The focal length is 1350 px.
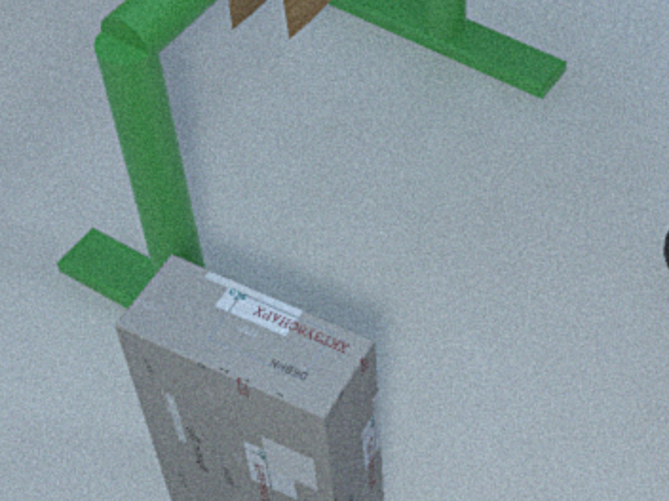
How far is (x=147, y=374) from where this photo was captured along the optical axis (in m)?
0.56

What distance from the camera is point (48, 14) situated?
89.7cm

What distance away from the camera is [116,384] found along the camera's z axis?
716 millimetres

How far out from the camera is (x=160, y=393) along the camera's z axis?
1.861 ft

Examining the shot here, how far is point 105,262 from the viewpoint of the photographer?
2.466 feet

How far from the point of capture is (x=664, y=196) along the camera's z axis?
2.545ft
